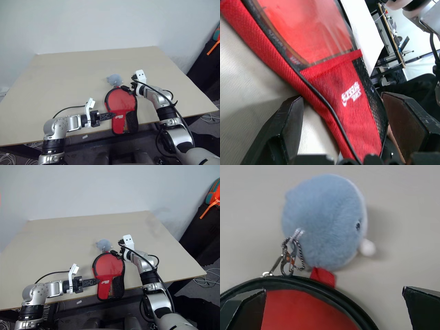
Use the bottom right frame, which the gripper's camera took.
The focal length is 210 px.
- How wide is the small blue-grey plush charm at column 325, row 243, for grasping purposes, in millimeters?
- I'd say 63 millimeters.
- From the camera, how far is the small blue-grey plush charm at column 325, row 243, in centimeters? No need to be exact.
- The camera is 17 centimeters from the small blue-grey plush charm at column 325, row 243.
